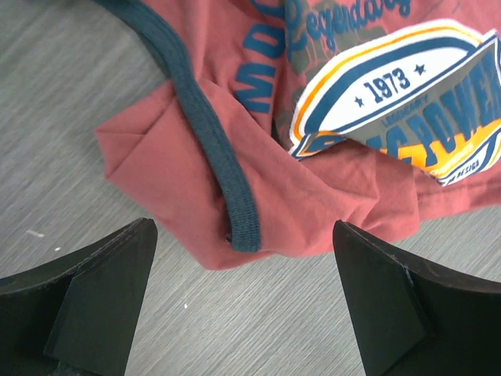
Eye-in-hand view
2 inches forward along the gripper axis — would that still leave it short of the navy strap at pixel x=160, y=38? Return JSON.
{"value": true}
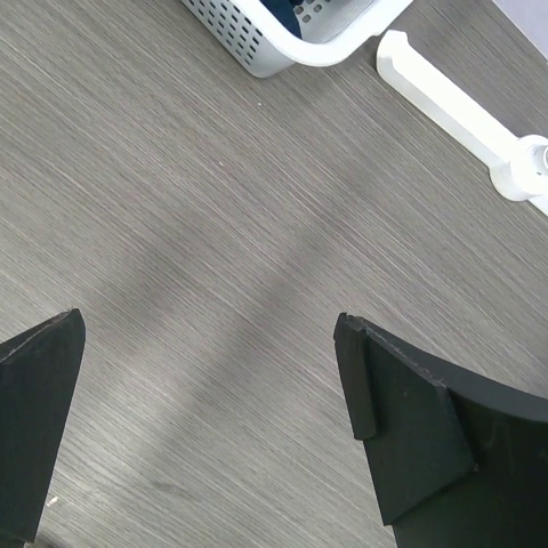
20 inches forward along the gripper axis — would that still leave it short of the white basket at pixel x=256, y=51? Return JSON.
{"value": false}
